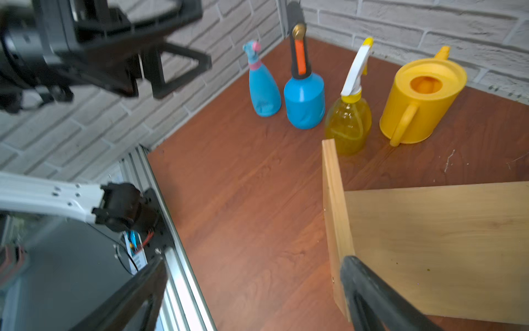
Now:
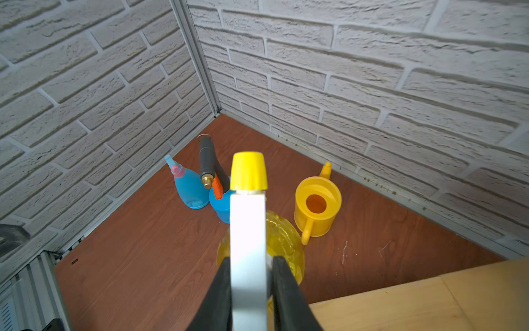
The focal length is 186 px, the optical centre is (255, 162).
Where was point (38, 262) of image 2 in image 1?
[136, 152]
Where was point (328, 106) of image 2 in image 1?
out of view
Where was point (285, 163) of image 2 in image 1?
[369, 74]
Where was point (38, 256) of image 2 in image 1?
[136, 148]
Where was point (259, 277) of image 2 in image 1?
moved
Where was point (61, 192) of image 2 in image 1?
[151, 91]
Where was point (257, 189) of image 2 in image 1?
moved
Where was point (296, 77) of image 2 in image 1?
out of view
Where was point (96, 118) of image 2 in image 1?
hidden
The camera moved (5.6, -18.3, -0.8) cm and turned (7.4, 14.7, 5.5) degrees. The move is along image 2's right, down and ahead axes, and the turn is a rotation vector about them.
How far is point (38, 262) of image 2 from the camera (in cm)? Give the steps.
Match in image 1: (136, 152)
Lens distortion: small, but non-square pixels can throw off triangulation
Depth by eye ≈ 54.6 cm
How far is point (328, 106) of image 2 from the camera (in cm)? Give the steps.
Match in image 1: out of view, so can't triangulate
Depth by eye ≈ 48.3 cm
